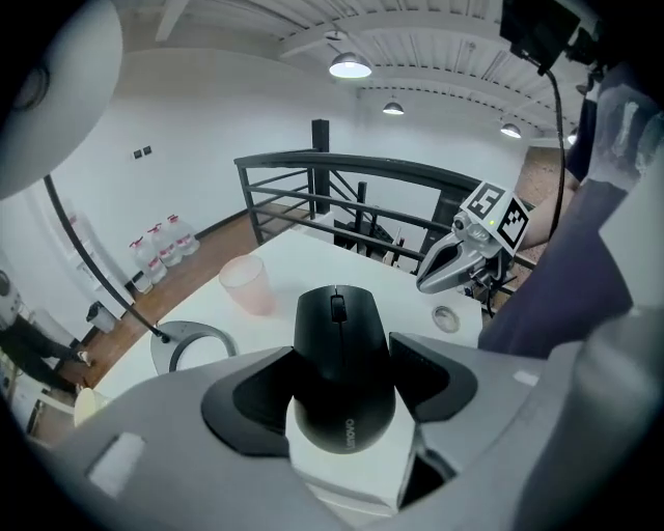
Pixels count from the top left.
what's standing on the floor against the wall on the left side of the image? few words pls large clear plastic bottles
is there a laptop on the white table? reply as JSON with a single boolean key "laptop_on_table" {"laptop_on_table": false}
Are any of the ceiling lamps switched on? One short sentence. Yes, the hanging ceiling lamps are lit.
what's the gap in depth from the point at (225, 280) to the point at (319, 274)
Tell me briefly. It's 14.5 centimeters farther away.
Estimate how far from the lens the black computer mouse at (341, 353) is. Tell me briefly. Roughly 8.7 centimeters.
